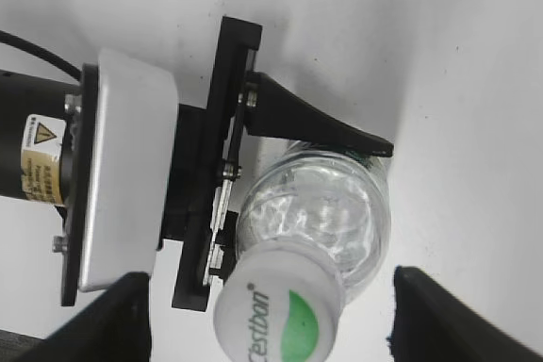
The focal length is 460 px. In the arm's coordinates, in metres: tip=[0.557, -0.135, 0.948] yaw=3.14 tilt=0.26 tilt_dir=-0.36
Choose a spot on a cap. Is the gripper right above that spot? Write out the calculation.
Cap: at (276, 319)
Where the gripper would land: (271, 306)
Gap right in the picture ≈ 0.003 m
Gap up in the picture ≈ 0.002 m
Picture right, in the arm's axes = (cos(yaw), sin(yaw)) = (cos(3.14), sin(3.14)) = (-1.000, 0.002)
Picture up, in the arm's axes = (-sin(yaw), cos(yaw)) = (-0.002, -1.000)
Move = gap right * picture right + gap up * picture up = 0.003 * (-1.000, 0.002) + 0.002 * (-0.002, -1.000) = (-0.003, -0.002) m
Target = tip + move = (0.557, -0.135) + (-0.003, -0.002) = (0.554, -0.137) m
Distance to move = sqrt((-0.003)^2 + (-0.002)^2) = 0.004 m
Lined up (within 0.02 m)? 0.004 < 0.02, so yes
